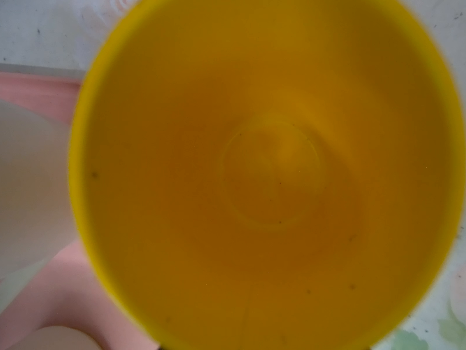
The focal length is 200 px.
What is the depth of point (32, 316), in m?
0.161
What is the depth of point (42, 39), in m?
0.149
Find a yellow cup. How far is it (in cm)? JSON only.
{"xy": [266, 166], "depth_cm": 12.6}
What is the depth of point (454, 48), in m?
0.127
